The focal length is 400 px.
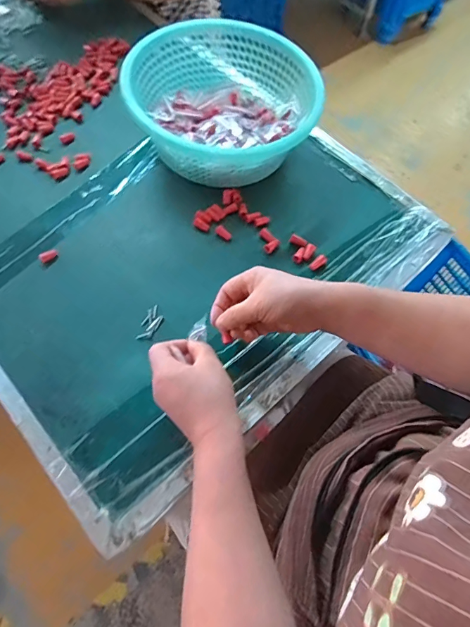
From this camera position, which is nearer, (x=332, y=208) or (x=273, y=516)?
(x=273, y=516)

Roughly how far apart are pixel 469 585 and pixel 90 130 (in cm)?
74.5

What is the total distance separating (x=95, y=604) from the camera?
1006 mm

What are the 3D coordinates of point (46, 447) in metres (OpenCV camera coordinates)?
(-0.207, 0.147, 0.439)

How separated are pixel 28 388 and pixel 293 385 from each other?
31.2 centimetres

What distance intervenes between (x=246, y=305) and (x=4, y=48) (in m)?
0.73

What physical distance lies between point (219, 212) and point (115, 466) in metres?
0.36

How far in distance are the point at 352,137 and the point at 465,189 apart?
0.52 meters

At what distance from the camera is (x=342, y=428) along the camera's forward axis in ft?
1.60

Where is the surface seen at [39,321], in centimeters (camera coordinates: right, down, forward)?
(-24.9, 1.0, 50.8)

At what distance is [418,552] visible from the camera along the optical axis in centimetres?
18.5

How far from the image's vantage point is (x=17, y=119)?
25.76 inches

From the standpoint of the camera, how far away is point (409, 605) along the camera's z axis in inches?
6.93

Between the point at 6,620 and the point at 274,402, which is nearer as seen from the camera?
the point at 274,402

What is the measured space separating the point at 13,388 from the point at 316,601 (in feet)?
1.27

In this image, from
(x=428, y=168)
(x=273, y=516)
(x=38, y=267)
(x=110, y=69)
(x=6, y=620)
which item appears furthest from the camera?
(x=428, y=168)

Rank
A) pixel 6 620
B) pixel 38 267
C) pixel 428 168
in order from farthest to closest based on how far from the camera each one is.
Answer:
pixel 428 168 > pixel 6 620 > pixel 38 267

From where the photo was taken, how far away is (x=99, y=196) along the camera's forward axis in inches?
23.35

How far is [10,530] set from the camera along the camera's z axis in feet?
3.47

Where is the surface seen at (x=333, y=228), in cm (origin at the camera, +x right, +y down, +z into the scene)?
(15.4, -13.2, 62.4)

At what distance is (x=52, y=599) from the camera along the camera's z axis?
1008mm

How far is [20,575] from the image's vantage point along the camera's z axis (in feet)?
3.38
